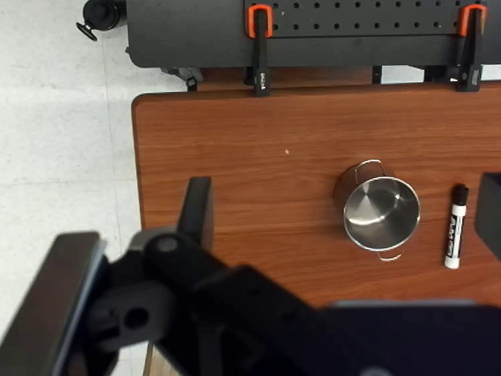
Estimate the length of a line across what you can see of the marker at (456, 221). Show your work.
Real span ≈ 12.5 cm
Edge pixels: (451, 268), (461, 184)
Span in pixels = √((461 - 451)² + (268 - 184)²) = 85 px
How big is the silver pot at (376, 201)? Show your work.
Real span ≈ 11.5 cm
Edge pixels: (338, 178), (409, 236)
Span in pixels = √((409 - 338)² + (236 - 178)²) = 92 px
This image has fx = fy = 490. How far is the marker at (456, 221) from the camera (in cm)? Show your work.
Depth = focal length × real span / span in pixels = 490 × 12.5 / 85 = 72.1 cm
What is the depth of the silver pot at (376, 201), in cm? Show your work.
Depth = focal length × real span / span in pixels = 490 × 11.5 / 92 = 61.2 cm
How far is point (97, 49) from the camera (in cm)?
132.4
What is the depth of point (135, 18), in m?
0.596
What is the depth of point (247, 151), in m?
0.644
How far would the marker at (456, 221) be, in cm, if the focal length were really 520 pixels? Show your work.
Depth = focal length × real span / span in pixels = 520 × 12.5 / 85 = 76.5 cm
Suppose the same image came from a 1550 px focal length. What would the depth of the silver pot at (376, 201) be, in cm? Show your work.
Depth = focal length × real span / span in pixels = 1550 × 11.5 / 92 = 193.8 cm
